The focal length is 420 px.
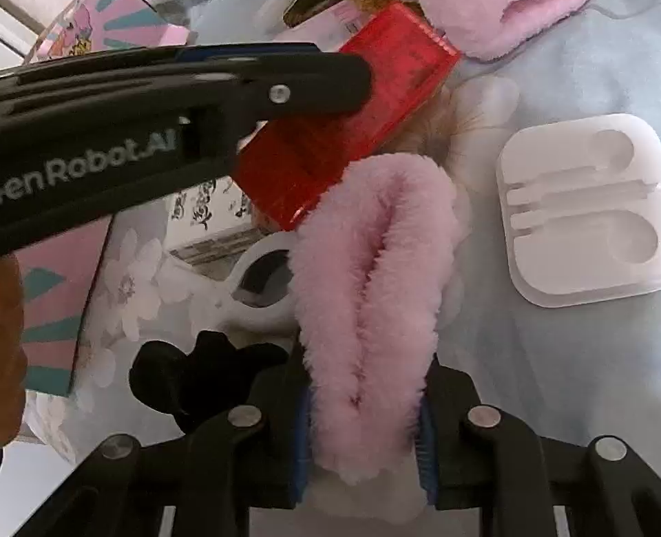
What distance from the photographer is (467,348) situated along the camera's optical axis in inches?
5.26

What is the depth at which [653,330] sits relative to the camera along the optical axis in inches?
4.04

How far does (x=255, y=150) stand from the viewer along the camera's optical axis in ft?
0.430

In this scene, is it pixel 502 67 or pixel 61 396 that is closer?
pixel 502 67

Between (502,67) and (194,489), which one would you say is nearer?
(194,489)

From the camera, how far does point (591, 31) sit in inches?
5.18

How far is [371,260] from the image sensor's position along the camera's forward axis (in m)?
0.108

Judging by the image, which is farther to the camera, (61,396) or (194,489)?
(61,396)

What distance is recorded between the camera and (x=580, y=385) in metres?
0.110

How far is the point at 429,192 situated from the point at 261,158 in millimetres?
57

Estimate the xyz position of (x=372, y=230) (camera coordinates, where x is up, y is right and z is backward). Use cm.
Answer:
(1.0, 1.1, -10.8)

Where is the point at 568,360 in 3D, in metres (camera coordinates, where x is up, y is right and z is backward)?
(-0.030, 0.072, -0.114)

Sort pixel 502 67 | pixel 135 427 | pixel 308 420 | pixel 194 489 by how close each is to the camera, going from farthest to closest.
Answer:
pixel 135 427
pixel 502 67
pixel 308 420
pixel 194 489

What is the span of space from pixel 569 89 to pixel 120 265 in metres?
0.272

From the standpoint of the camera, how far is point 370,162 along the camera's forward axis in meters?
0.111

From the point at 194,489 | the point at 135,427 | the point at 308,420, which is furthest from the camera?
the point at 135,427

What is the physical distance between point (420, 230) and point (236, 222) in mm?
105

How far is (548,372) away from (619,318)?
28 millimetres

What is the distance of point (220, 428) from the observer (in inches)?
3.07

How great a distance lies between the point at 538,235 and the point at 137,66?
0.450ft

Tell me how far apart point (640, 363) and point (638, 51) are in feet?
0.405

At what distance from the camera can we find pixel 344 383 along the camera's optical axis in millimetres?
95

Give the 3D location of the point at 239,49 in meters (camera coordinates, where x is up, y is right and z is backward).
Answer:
(0.066, -0.029, -0.115)
